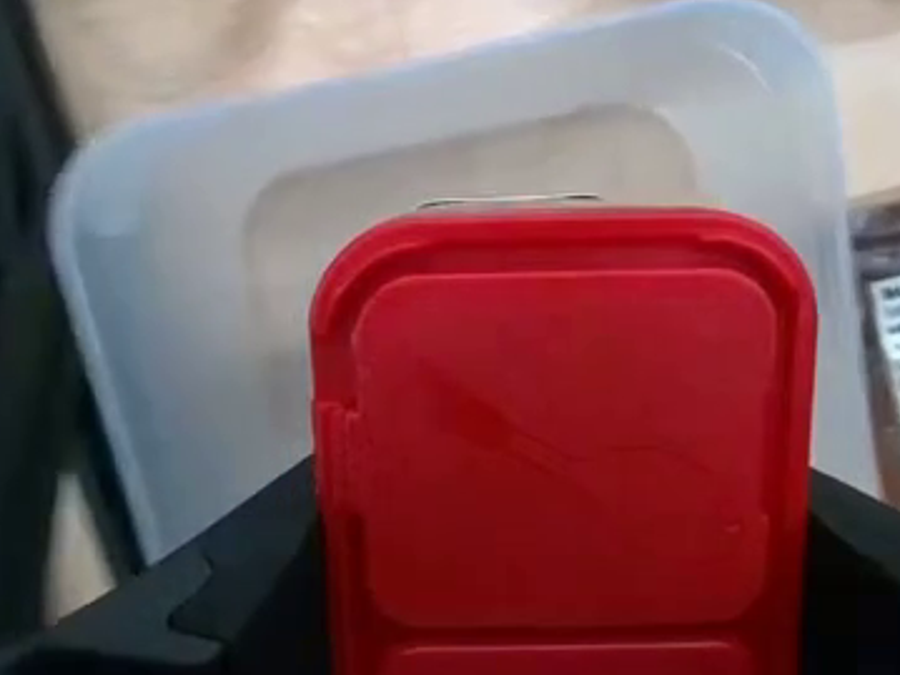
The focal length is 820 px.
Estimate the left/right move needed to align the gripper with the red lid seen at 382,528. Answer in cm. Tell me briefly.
1.8 centimeters left, approximately.
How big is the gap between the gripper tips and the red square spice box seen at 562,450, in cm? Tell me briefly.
3.4 centimeters, roughly.
